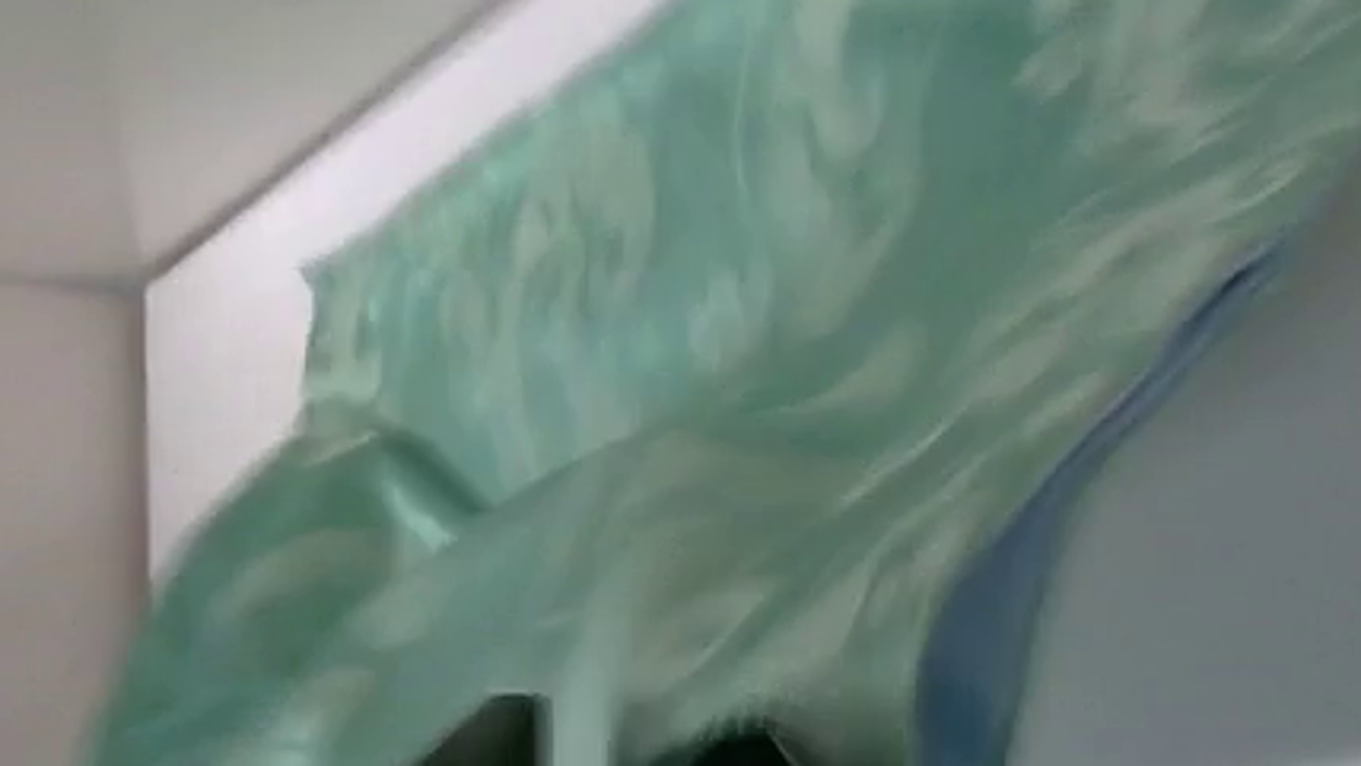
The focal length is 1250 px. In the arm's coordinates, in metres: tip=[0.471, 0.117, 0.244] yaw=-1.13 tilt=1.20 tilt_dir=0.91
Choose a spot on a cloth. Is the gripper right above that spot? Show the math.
Cloth: pixel (717, 398)
Spot straight below the gripper: (1339, 717)
Offset right in the picture ≈ -0.186 m
Offset up in the picture ≈ 0.104 m
Picture right, in the arm's axes = (cos(yaw), sin(yaw)) = (cos(-1.13), sin(-1.13)) = (0.427, -0.904)
Picture up, in the arm's axes = (-sin(yaw), cos(yaw)) = (0.904, 0.427)
Move = offset right × picture right + offset up × picture up = -0.186 × (0.427, -0.904) + 0.104 × (0.904, 0.427) = (0.015, 0.213) m
Goal = tip + move = (0.471, 0.117) + (0.015, 0.213) = (0.486, 0.330) m
Length of the move = √(0.015² + 0.213²) = 0.214 m
Lined up (within 0.02 m)? 0.214 ≥ 0.02, so no
